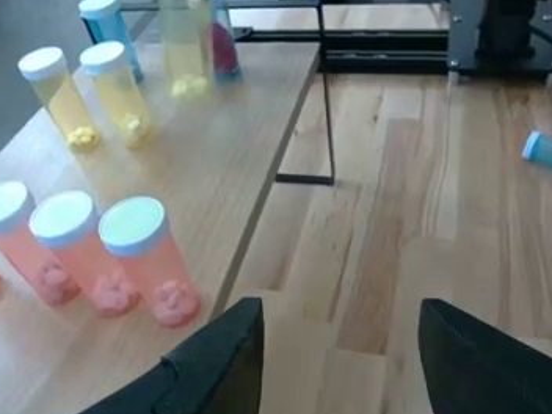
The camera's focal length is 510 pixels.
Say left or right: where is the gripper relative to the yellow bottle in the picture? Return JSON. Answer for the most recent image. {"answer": "right"}
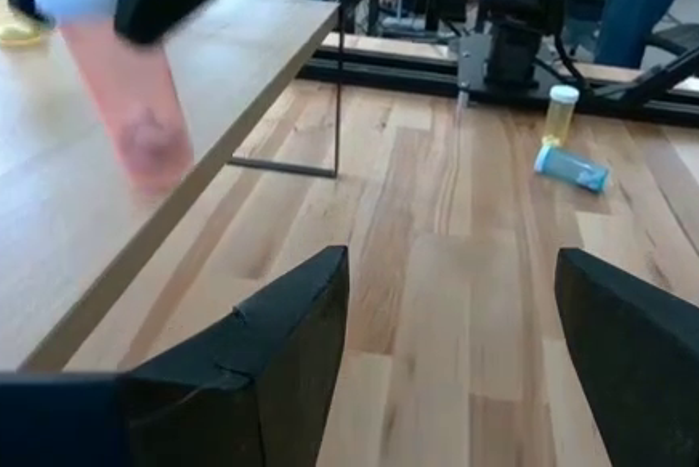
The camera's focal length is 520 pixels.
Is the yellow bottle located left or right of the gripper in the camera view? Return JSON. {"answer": "right"}
